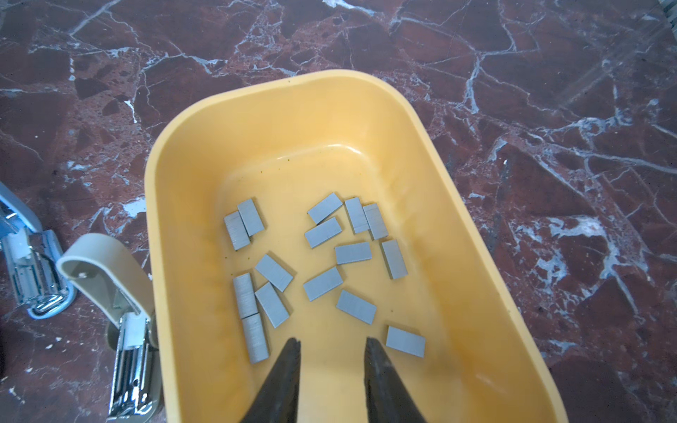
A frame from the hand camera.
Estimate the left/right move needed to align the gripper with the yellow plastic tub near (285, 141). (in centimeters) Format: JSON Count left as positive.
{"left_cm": 3.3}

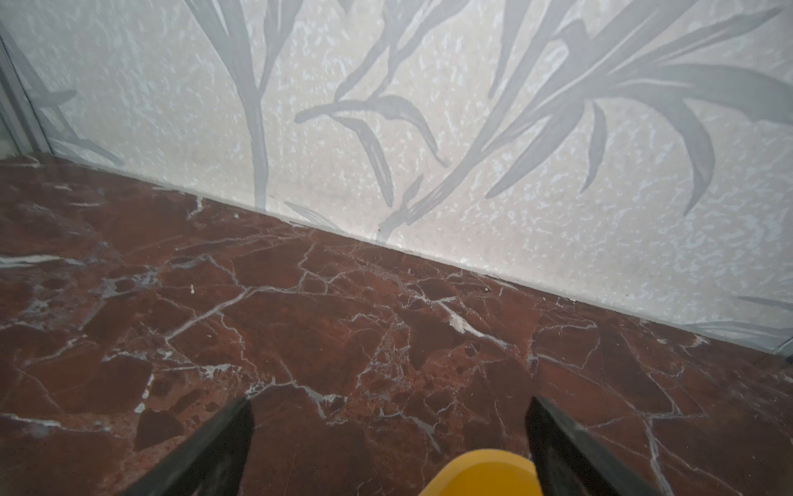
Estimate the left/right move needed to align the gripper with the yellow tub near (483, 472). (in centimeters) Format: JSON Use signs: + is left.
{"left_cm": -5.3}

